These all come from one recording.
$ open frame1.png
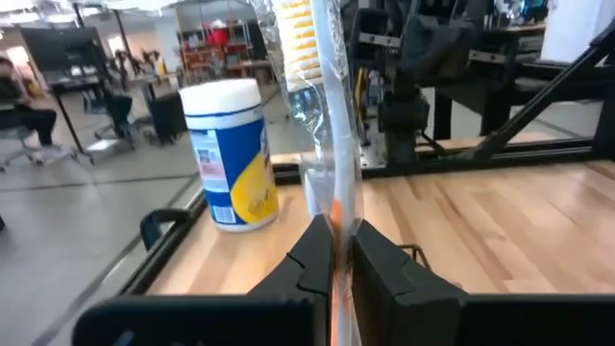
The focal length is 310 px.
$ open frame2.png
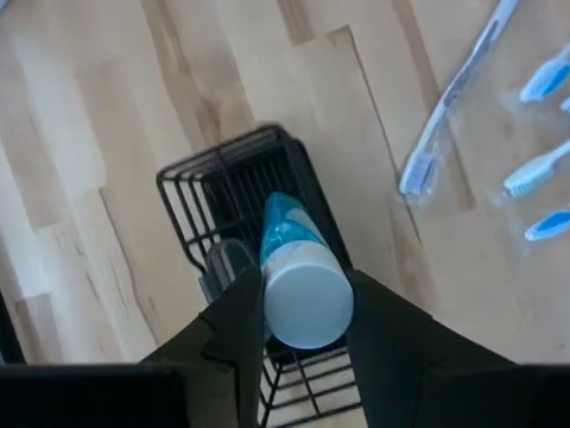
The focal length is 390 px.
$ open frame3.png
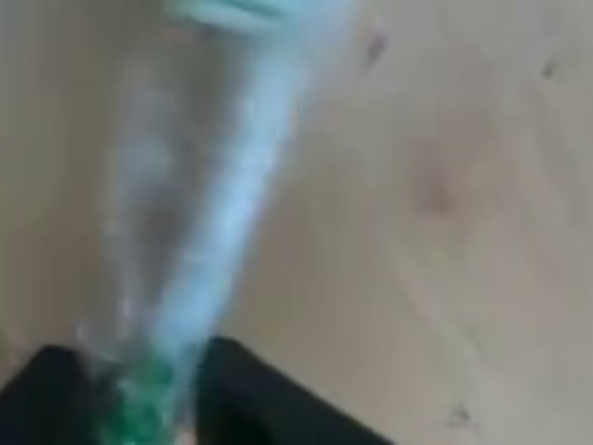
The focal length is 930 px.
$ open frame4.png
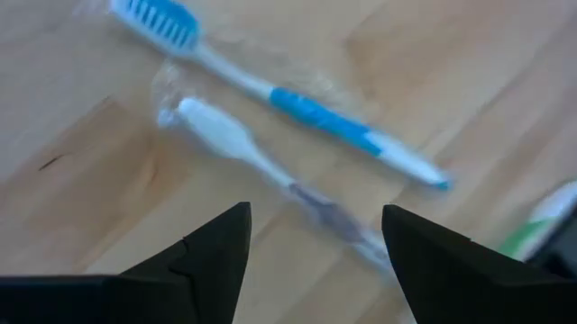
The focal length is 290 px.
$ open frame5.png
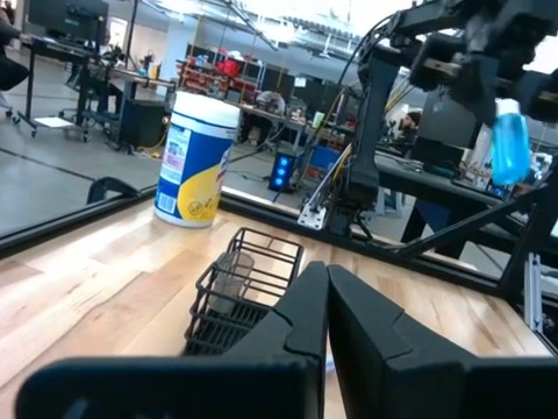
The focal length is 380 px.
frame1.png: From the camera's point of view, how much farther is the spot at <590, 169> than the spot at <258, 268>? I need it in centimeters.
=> The spot at <590, 169> sits deeper in the scene than the spot at <258, 268>, by 12.0 centimetres.
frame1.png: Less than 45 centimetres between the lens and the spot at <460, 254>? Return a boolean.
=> true
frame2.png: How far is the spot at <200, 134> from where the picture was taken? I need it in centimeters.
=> The picture puts the spot at <200, 134> at a depth of 28.5 centimetres.
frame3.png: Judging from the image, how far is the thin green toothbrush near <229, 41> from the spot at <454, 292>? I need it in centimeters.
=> The vector from the thin green toothbrush near <229, 41> to the spot at <454, 292> has a length of 3.9 centimetres.
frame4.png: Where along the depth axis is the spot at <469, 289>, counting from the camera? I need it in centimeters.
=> The camera is separated from the spot at <469, 289> by 6.3 centimetres.
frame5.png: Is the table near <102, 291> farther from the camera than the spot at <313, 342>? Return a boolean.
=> true
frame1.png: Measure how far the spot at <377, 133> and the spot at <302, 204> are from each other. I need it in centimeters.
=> The distance from the spot at <377, 133> to the spot at <302, 204> is 18.6 centimetres.
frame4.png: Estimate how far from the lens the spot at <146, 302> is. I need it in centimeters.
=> The spot at <146, 302> has a depth from the camera of 4.3 centimetres.
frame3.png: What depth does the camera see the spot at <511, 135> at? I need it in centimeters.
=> From where the picture was taken, the spot at <511, 135> is about 10.8 centimetres away.
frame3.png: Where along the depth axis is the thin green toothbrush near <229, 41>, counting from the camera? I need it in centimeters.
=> In camera coordinates, the thin green toothbrush near <229, 41> has a depth of 9.1 centimetres.
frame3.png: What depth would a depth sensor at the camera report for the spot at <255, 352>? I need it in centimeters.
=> Looking through the camera, the spot at <255, 352> is about 10.1 centimetres away.
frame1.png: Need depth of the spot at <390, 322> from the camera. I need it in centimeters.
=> The depth of the spot at <390, 322> is 6.0 centimetres.
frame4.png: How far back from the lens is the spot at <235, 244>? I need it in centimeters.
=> In camera coordinates, the spot at <235, 244> has a depth of 8.6 centimetres.
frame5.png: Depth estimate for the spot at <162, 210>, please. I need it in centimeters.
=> From the lens, the spot at <162, 210> is about 45.2 centimetres away.
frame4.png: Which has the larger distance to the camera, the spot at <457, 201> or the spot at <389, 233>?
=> Of the spot at <457, 201> and the spot at <389, 233>, the more distant from the viewpoint is the spot at <457, 201>.
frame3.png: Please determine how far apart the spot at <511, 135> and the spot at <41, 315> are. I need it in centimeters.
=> The distance from the spot at <511, 135> to the spot at <41, 315> is 5.4 centimetres.
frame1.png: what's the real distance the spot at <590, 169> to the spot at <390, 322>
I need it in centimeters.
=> Measured point to point, the spot at <590, 169> and the spot at <390, 322> are 57.3 centimetres apart.
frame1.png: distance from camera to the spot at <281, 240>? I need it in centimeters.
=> The spot at <281, 240> sits 38.9 centimetres from the camera.
